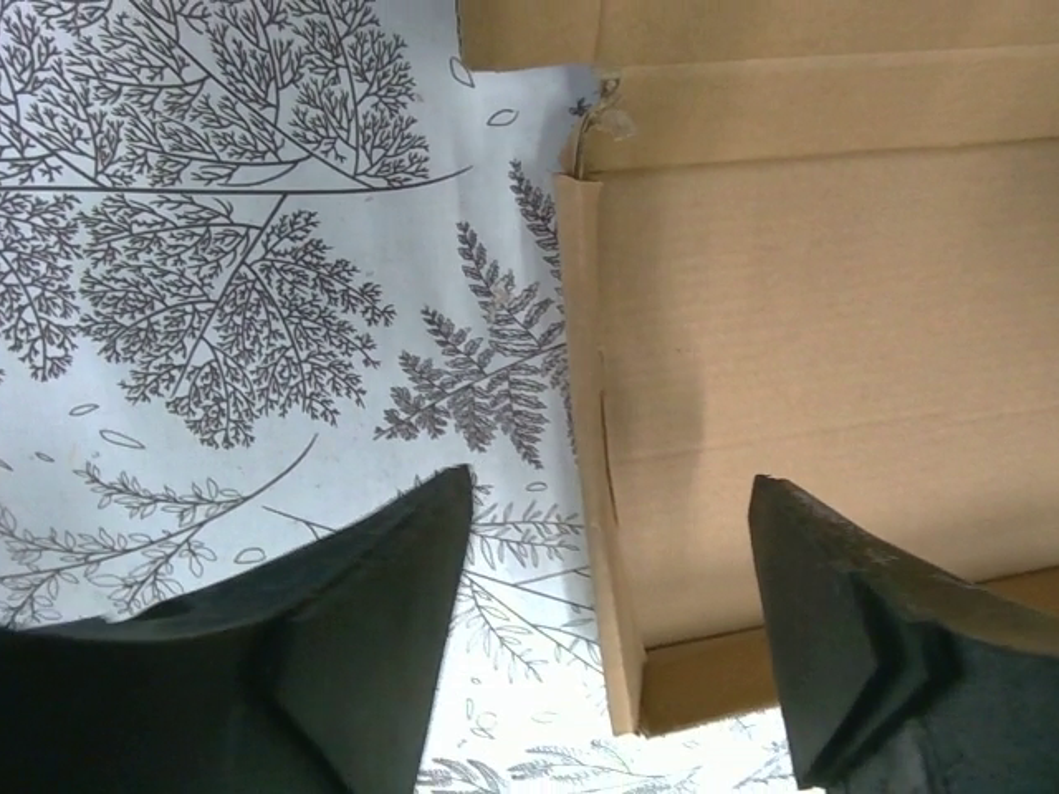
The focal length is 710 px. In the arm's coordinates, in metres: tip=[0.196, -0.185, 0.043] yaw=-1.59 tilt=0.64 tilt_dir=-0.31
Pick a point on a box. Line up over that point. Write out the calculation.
Box: at (919, 230)
Going straight down, the gripper lands at: (589, 460)
Error right in the picture ~ 0.088 m
Error up in the picture ~ 0.053 m
Picture right, in the arm's axes = (cos(yaw), sin(yaw)) = (cos(-1.59), sin(-1.59)) = (-0.019, -1.000)
Picture up, in the arm's axes = (-sin(yaw), cos(yaw)) = (1.000, -0.019)
Move = error right * picture right + error up * picture up = 0.088 * (-0.019, -1.000) + 0.053 * (1.000, -0.019) = (0.051, -0.089) m
Goal = tip + move = (0.196, -0.185) + (0.051, -0.089) = (0.247, -0.274) m
Distance to move = sqrt(0.051**2 + (-0.089)**2) = 0.103 m
Lined up before moving (within 0.02 m)? 0.103 >= 0.02, so no
